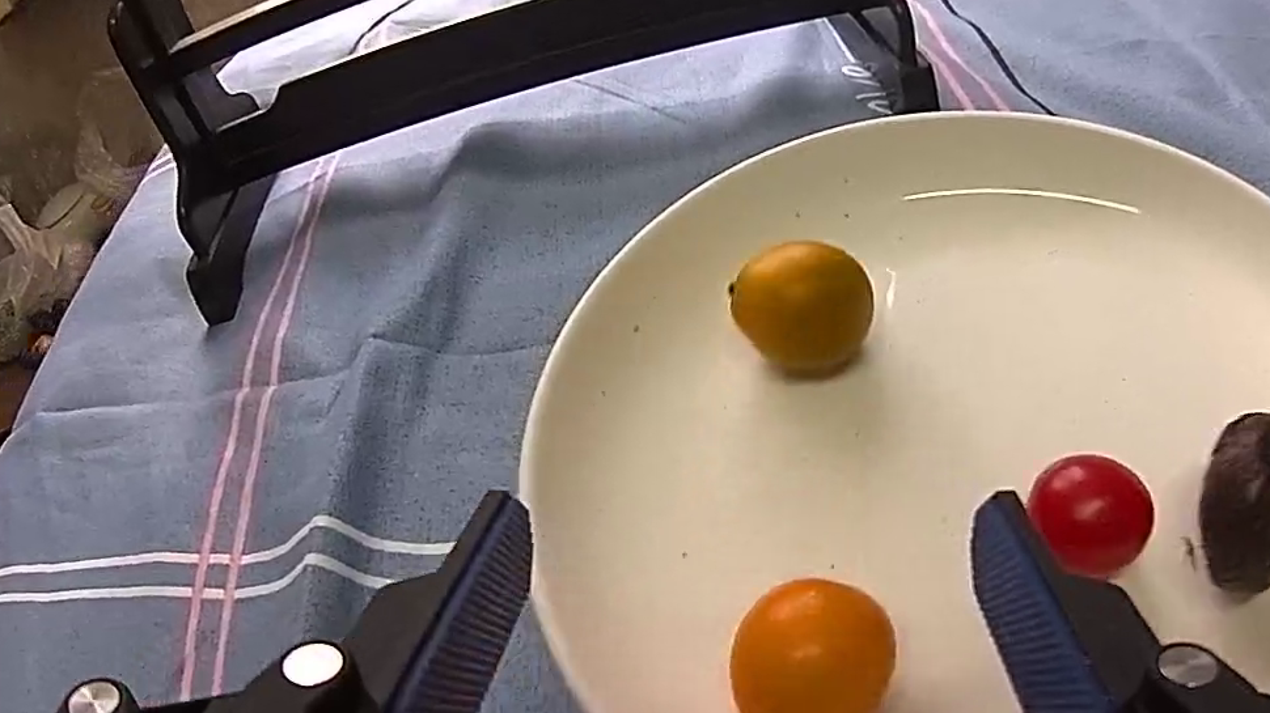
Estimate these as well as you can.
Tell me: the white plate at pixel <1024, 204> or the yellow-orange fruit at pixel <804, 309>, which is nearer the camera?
The yellow-orange fruit is closest.

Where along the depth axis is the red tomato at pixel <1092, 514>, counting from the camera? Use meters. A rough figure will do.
Depth: 0.17 meters.

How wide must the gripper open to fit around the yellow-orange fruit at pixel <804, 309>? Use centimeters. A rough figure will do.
Around 4 centimeters, I'd say.

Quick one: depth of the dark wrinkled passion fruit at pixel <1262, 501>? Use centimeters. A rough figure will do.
It's 15 centimeters away.

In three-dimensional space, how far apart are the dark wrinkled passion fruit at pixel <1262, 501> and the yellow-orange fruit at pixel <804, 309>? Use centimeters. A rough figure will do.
My estimate is 13 centimeters.

